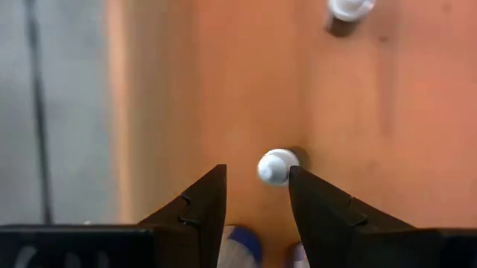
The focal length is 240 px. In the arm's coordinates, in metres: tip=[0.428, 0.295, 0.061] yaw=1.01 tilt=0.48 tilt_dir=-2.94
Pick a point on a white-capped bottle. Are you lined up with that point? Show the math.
White-capped bottle: pixel (277, 167)
Where the gripper would land: (269, 173)
Error right in the image ≈ 0.004 m
Error up in the image ≈ 0.004 m
Image right, in the arm's axes = (cos(yaw), sin(yaw)) = (cos(1.01), sin(1.01)) = (0.532, 0.847)
Image up, in the arm's axes = (-sin(yaw), cos(yaw)) = (-0.847, 0.532)
Move = error right × image right + error up × image up = 0.004 × (0.532, 0.847) + 0.004 × (-0.847, 0.532) = (-0.001, 0.006) m
Goal = tip + move = (0.428, 0.295) + (-0.001, 0.006) = (0.427, 0.301) m
Length of the move = √((-0.001)² + 0.006²) = 0.006 m
Lined up (within 0.02 m)? 0.006 < 0.02, so yes
